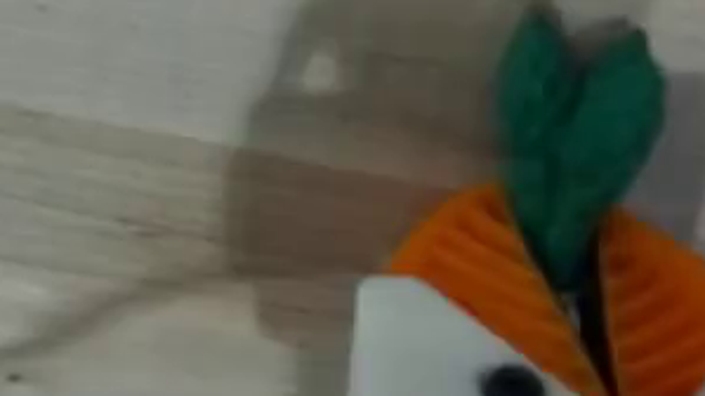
Query: For this image, determine the depth of the surface at (458, 67). Reply in plain English.
Result: The camera's distance to the surface at (458, 67) comes out to 179mm.
Query: what depth is the surface at (675, 88) at
Reply in plain English.
Result: From the viewpoint of this photo, the surface at (675, 88) is 188mm away.
Query: Estimate how far the surface at (675, 88) lies from the surface at (689, 180) in the physical scene. Reply in plain English.
Result: distance from the surface at (689, 180) to the surface at (675, 88) is roughly 25mm
Query: Tell me the distance from the viewpoint to the surface at (142, 177). Reply in plain English.
Result: The surface at (142, 177) has a depth from the camera of 183mm.
Query: Estimate depth: the surface at (689, 180). Reply in plain English.
Result: The estimated depth of the surface at (689, 180) from the camera is 202mm.
Query: Estimate how far from the lens the surface at (538, 45) is. Reply in plain English.
Result: Seen from the camera, the surface at (538, 45) lies at a depth of 188mm.
Query: Is the surface at (265, 93) at a shallower depth than the surface at (218, 387)?
Result: yes
